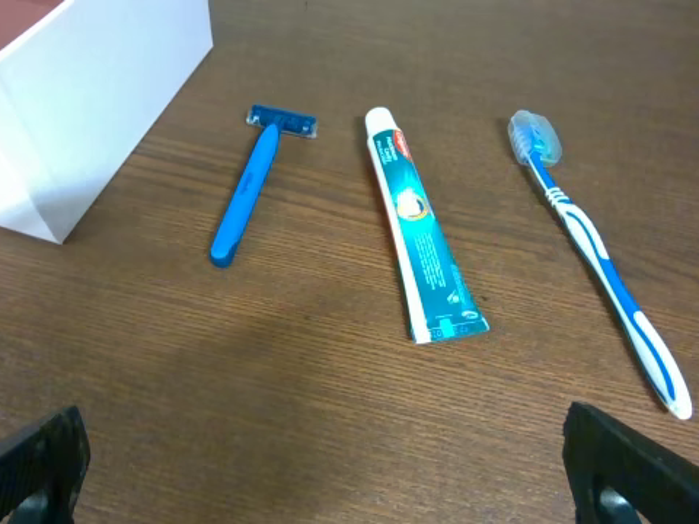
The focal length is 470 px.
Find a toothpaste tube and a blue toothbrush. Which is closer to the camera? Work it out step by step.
Toothpaste tube: at (446, 318), depth ≈ 21.6 cm
Blue toothbrush: at (533, 140), depth ≈ 28.5 cm
Depths: 21.6 < 28.5
Answer: toothpaste tube
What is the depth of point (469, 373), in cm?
21.1
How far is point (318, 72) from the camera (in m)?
0.335
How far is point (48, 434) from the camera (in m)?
0.082
